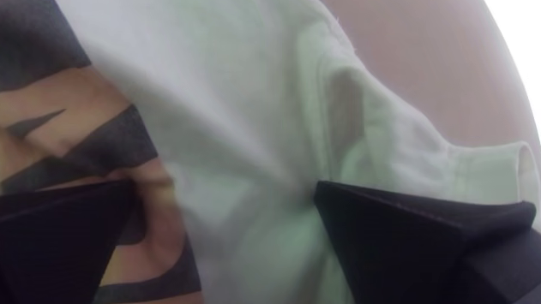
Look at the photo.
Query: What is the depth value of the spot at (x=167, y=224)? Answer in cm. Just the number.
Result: 9.4
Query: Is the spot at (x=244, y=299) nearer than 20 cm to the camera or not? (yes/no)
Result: Yes
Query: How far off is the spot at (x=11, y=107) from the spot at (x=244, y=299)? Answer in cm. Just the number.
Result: 11.5
